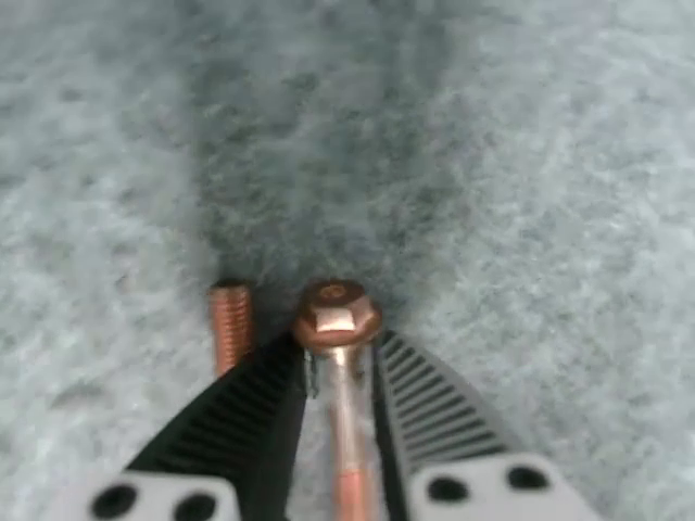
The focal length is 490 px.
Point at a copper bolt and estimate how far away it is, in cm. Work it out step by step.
Pixel: (230, 299)
Endpoints: (229, 285), (235, 364)
Span in pixels = sqrt((235 - 229)^2 + (364 - 285)^2) = 79 px
Physical span ≈ 1.7 cm
Distance from the camera = focal length * physical span / span in pixels = 490 * 1.7 / 79 = 10.5 cm
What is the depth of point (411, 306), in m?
0.112
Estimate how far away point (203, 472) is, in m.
0.081
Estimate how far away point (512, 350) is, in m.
0.120
